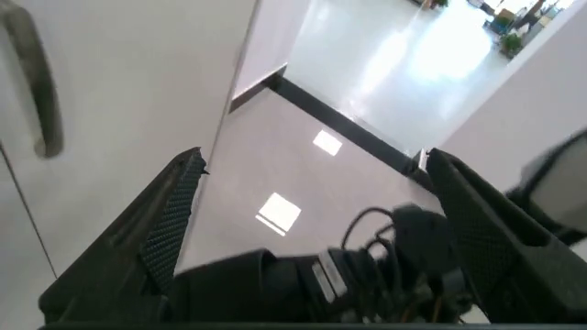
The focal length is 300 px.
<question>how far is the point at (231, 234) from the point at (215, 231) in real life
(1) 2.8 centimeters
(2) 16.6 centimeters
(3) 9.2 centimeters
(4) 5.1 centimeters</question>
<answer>4</answer>
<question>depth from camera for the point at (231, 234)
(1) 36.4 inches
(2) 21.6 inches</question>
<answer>1</answer>
